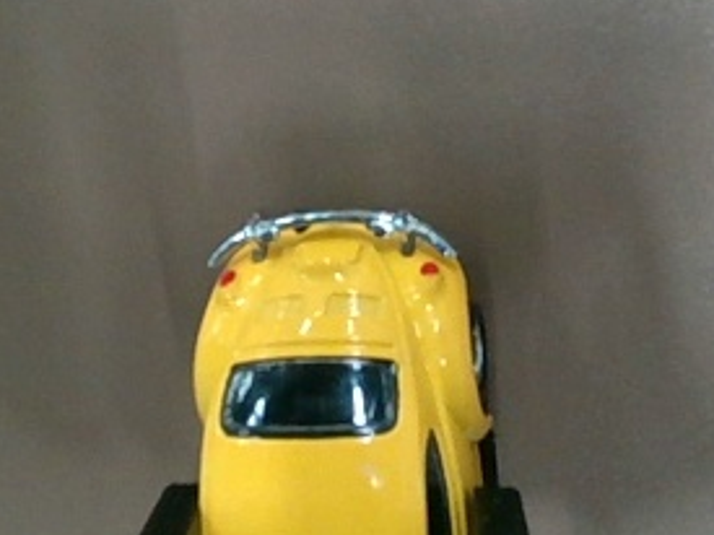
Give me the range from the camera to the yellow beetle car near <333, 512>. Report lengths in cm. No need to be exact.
Roughly 14 cm.

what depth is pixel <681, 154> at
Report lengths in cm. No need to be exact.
Roughly 15 cm.

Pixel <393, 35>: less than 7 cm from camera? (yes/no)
No.

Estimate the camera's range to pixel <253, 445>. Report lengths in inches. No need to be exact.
Roughly 6 in.

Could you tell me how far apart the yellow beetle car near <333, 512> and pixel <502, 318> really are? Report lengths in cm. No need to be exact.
Roughly 5 cm.

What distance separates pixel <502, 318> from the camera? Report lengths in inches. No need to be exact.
Roughly 7 in.

